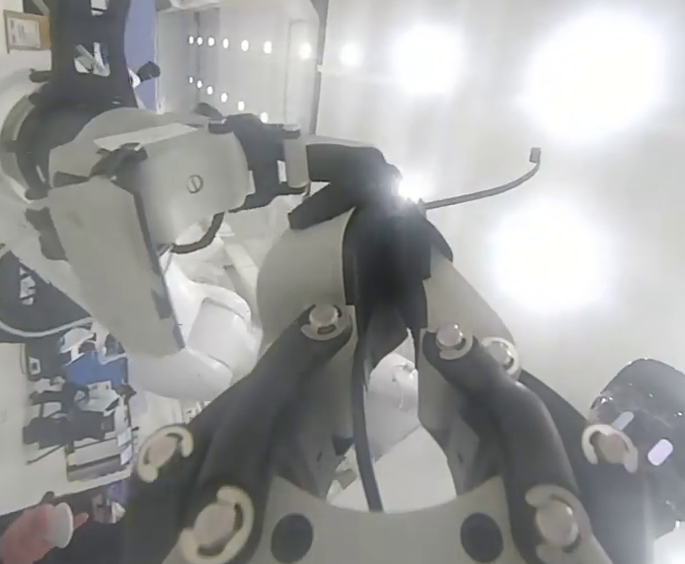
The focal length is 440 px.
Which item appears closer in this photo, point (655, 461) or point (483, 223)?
point (655, 461)

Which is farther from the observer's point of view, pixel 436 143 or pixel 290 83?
pixel 290 83

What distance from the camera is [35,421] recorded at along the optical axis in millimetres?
4543

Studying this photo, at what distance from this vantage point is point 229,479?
71 millimetres

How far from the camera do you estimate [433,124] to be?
4.91 meters

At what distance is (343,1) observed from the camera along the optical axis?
219.27 inches

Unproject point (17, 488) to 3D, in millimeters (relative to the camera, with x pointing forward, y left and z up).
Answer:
(4102, 2489, -1558)

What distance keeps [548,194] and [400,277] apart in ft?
13.70

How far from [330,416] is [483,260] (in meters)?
4.71

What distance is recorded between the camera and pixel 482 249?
4541mm

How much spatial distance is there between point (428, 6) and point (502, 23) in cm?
117.0

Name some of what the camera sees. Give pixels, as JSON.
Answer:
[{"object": "thin black zip tie", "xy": [482, 195]}]

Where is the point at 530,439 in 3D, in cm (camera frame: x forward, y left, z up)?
(7.1, -3.1, -2.5)

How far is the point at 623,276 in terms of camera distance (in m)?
3.29

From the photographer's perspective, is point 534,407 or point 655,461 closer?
point 534,407

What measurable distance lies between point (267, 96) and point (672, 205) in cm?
573.5

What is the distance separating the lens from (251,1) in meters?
6.56

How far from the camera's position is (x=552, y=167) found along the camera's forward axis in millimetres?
3669
